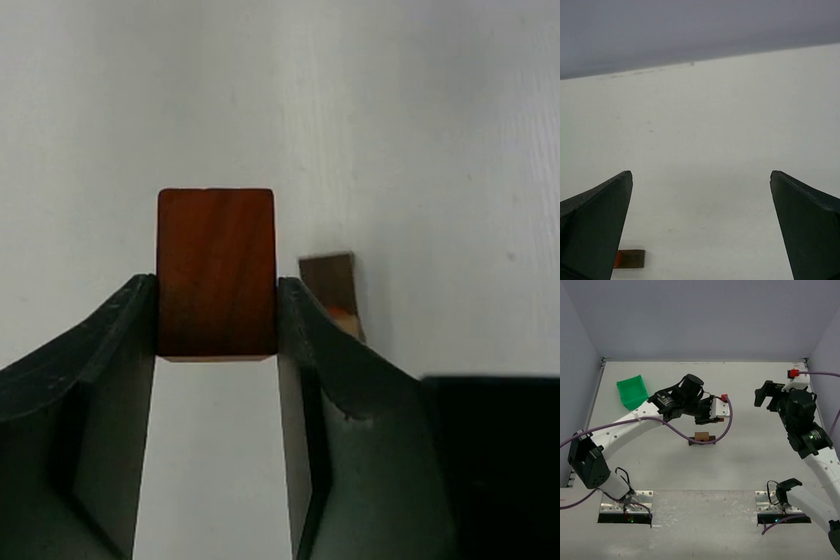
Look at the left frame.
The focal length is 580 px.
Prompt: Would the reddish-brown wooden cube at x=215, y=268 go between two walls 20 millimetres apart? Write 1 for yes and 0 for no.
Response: 0

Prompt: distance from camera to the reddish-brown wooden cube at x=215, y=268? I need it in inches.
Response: 5.8 inches

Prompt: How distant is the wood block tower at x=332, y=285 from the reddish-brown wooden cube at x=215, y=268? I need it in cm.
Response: 21.3 centimetres

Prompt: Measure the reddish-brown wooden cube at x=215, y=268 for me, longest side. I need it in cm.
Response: 4.4 centimetres

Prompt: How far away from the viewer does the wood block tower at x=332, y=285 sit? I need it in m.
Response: 0.350 metres

